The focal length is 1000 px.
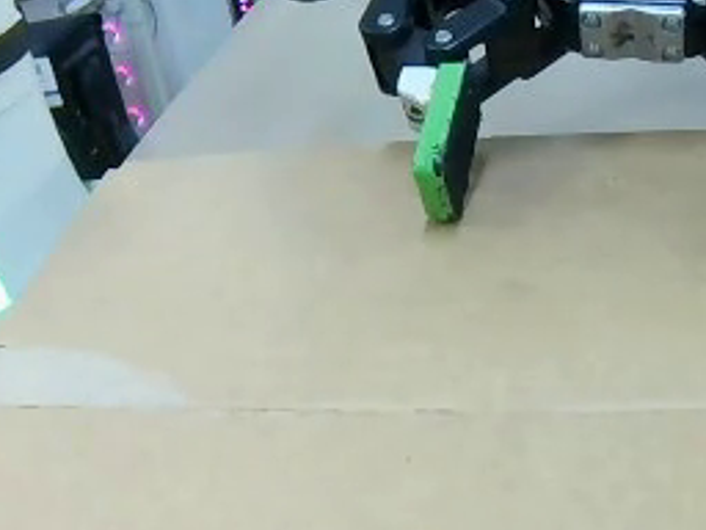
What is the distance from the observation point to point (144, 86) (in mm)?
2319

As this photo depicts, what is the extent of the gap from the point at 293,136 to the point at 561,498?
0.411 m

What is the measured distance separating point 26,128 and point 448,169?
0.491m

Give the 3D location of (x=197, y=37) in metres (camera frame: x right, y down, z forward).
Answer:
(-0.370, -0.524, 2.262)

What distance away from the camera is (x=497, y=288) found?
0.240 m

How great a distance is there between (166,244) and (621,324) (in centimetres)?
13.3

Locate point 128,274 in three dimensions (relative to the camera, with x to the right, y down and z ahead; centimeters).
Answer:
(-6.3, 0.2, 27.3)

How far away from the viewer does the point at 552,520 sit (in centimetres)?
17.6

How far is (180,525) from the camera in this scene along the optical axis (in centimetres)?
19.3

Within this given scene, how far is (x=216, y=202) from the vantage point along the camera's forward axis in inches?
11.90

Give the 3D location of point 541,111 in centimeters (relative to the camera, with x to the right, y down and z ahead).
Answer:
(10.3, -8.5, 54.0)

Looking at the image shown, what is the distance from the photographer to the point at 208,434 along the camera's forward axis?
21.4 centimetres

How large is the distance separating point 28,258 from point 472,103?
1.632ft

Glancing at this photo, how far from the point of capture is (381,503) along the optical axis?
0.188 meters

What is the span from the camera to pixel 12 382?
24.2cm

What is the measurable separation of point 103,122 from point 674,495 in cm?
207.8

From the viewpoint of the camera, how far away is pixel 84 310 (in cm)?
26.4

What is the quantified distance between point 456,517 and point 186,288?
0.111m
